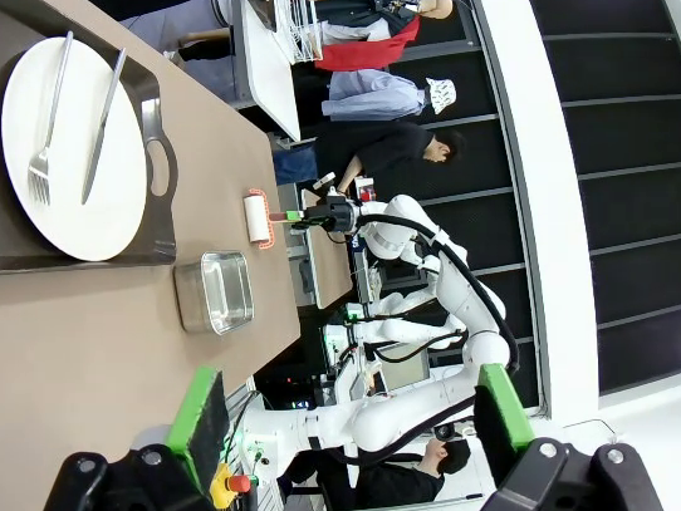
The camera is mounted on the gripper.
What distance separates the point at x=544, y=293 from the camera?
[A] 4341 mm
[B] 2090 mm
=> [A]
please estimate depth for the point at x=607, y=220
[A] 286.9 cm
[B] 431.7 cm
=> [B]
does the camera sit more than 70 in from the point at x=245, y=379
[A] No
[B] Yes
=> [A]
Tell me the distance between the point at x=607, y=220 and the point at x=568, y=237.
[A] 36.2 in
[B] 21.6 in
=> [B]
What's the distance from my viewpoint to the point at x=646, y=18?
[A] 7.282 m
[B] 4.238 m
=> [B]
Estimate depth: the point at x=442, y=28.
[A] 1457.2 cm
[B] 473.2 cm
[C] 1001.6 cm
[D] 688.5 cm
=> [B]
